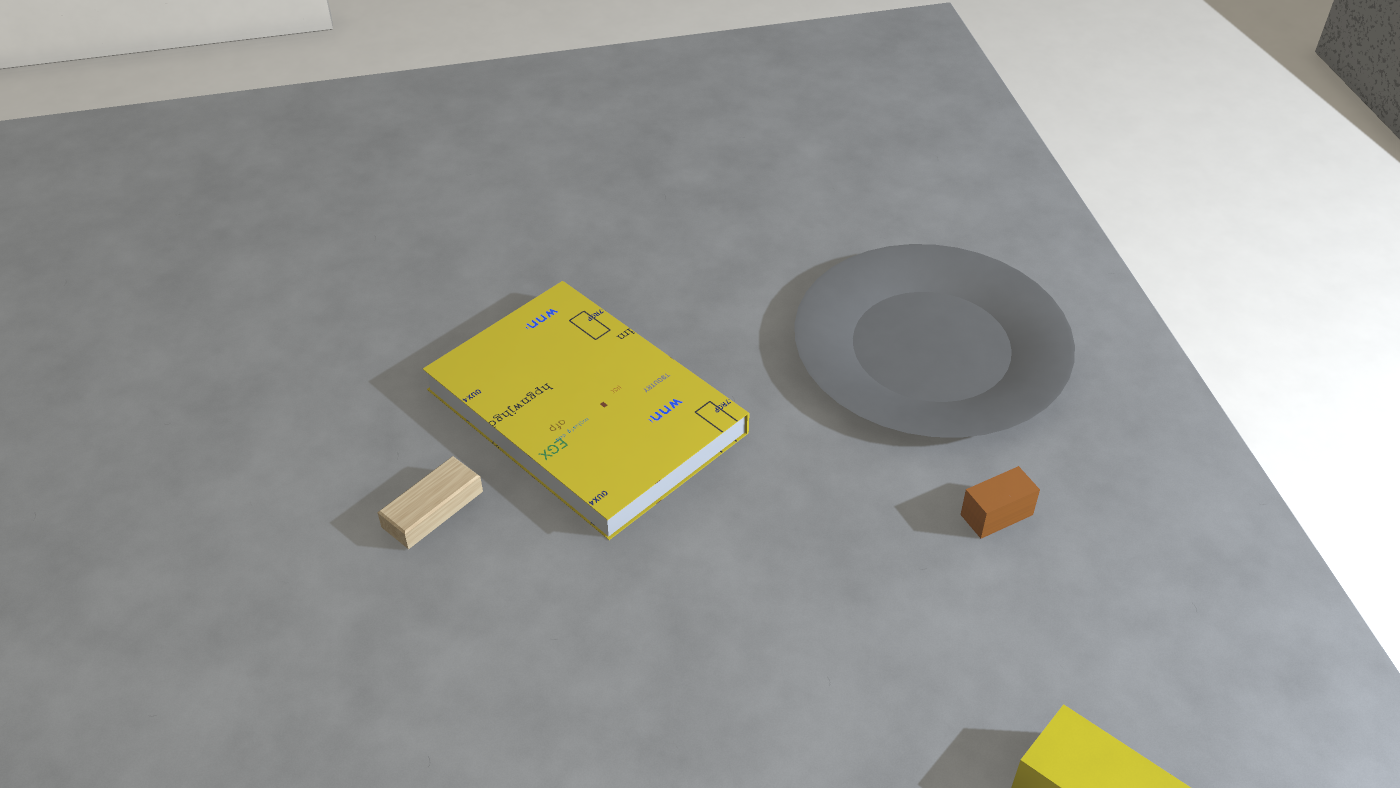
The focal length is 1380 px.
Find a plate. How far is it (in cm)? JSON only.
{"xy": [934, 340], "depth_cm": 104.3}
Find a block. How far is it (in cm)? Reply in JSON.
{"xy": [430, 502], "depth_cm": 91.6}
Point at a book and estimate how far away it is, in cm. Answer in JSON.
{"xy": [587, 406], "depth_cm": 97.2}
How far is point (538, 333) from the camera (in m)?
1.023
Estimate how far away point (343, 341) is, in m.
1.049
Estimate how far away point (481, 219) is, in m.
1.149
